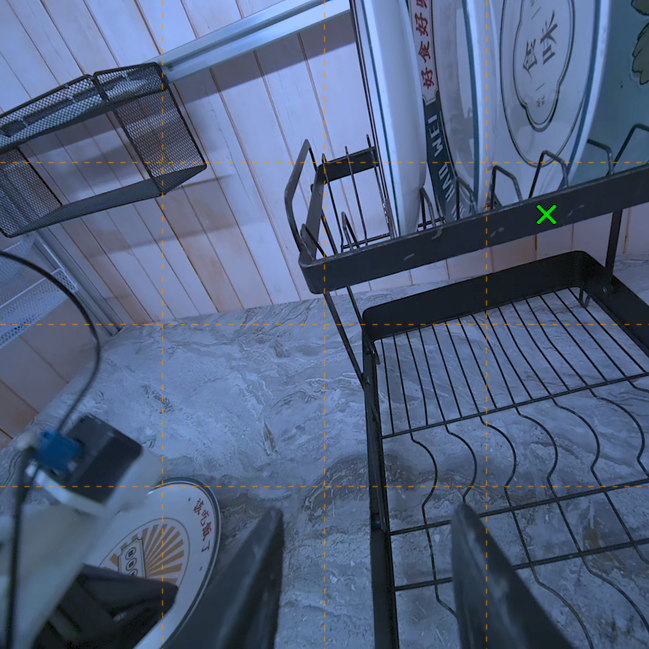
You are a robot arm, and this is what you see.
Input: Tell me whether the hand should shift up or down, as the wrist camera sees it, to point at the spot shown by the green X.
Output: up
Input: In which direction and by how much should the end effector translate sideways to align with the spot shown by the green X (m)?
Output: 0.093 to the right
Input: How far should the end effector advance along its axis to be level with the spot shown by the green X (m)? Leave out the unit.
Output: 0.122
